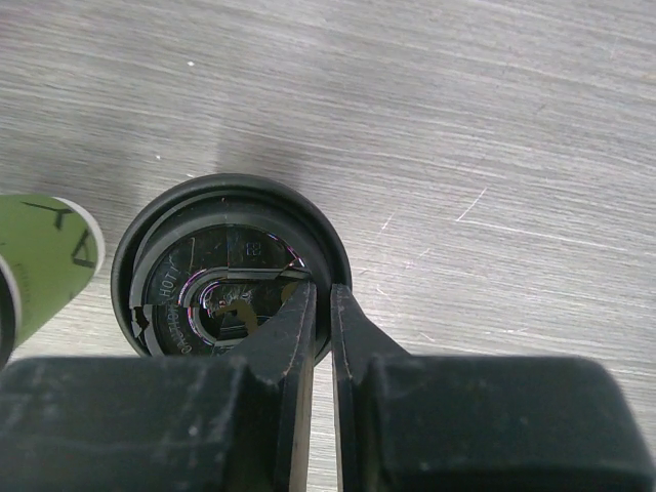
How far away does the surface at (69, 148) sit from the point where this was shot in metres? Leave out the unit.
0.239

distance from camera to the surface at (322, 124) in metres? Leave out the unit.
0.243

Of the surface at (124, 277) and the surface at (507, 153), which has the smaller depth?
surface at (124, 277)

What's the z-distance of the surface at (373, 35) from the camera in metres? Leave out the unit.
0.233

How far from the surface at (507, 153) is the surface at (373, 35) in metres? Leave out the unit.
0.110

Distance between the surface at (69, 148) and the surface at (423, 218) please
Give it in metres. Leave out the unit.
0.222

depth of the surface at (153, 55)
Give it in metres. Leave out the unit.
0.229

